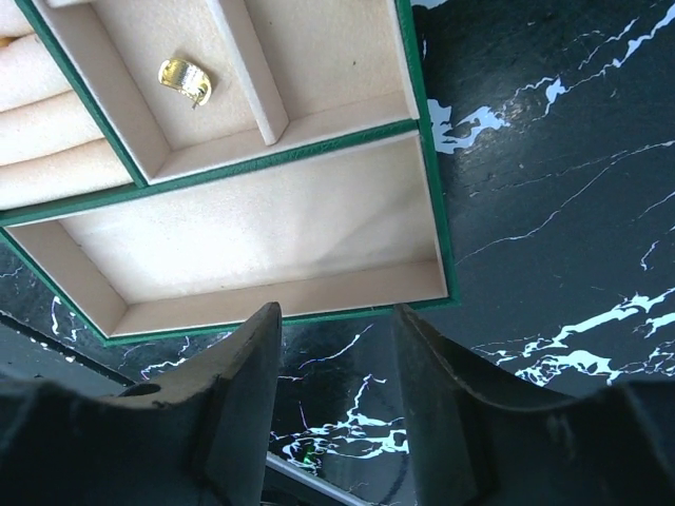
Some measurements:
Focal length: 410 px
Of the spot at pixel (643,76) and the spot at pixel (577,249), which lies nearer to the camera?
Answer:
The spot at pixel (643,76)
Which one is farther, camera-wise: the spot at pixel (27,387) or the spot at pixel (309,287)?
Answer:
The spot at pixel (309,287)
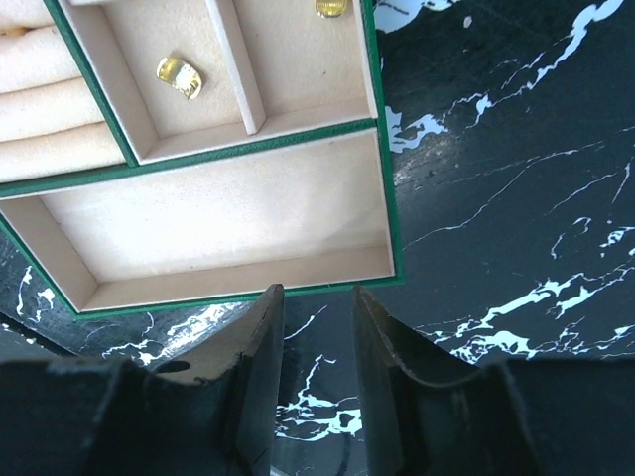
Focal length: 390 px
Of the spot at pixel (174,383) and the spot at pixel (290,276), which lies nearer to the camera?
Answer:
The spot at pixel (174,383)
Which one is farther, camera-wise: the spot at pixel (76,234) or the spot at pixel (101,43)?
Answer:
The spot at pixel (76,234)
